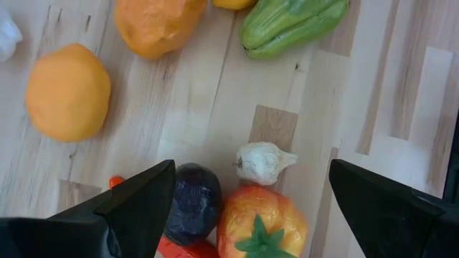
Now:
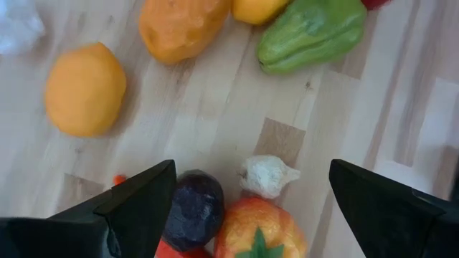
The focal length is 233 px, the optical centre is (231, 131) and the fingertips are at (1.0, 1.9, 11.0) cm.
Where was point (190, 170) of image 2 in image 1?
[183, 164]
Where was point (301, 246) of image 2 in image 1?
[302, 229]
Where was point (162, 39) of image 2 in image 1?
[140, 33]
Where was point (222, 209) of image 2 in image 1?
[220, 200]
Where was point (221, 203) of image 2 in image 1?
[218, 194]
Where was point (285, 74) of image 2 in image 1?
[271, 58]
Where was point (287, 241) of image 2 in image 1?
[288, 225]
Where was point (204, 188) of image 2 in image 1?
[198, 180]
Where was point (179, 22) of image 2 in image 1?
[155, 13]
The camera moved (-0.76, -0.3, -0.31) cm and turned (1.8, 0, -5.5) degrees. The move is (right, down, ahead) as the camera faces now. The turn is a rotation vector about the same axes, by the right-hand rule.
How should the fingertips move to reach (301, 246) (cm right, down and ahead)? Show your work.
Same point in image 1: (302, 229)
Lens distortion: small
With the camera's turn undone = (302, 229) rotated by (-1.8, 0, 5.5) degrees = (293, 244)
Shift in x = 293 - 301 = -8 px, too small to triangulate
Estimated depth: about 19.0 cm
Right of the camera = (x - centre x) * depth / focal length = (301 - 231) * 19.0 / 233 = 5.7 cm
Down from the camera = (y - centre y) * depth / focal length = (246 - 131) * 19.0 / 233 = 9.4 cm
From the fingertips = (right, down, depth) - fingertips = (5.7, 9.4, 19.0) - (1.0, 1.9, 11.0) = (4.7, 7.5, 8.0) cm
Would closing now pinch that exact spot? no
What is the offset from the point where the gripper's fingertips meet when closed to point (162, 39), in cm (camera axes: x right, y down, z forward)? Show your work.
Same point in image 1: (140, 33)
Lens distortion: small
With the camera's turn undone = (140, 33) rotated by (-1.8, 0, 5.5) degrees = (151, 33)
Shift in x = 151 - 162 = -11 px
Pixels from centre = 151 - 231 = -80 px
Depth = (focal length * move right - pixels from centre * move ahead) / shift = (233 * (-0.76) - (-80) * (-0.31)) / (-11) = (-177.08 - 24.8) / (-11) = -201.88 / (-11) = 18.4 cm
Right of the camera = (x - centre x) * depth / focal length = (162 - 231) * 18.4 / 233 = -5.4 cm
Down from the camera = (y - centre y) * depth / focal length = (39 - 131) * 18.4 / 233 = -7.3 cm
From the fingertips = (right, down, depth) - fingertips = (-5.4, -7.3, 18.4) - (1.0, 1.9, 11.0) = (-6.4, -9.2, 7.4) cm
Would closing now pinch that exact spot? no
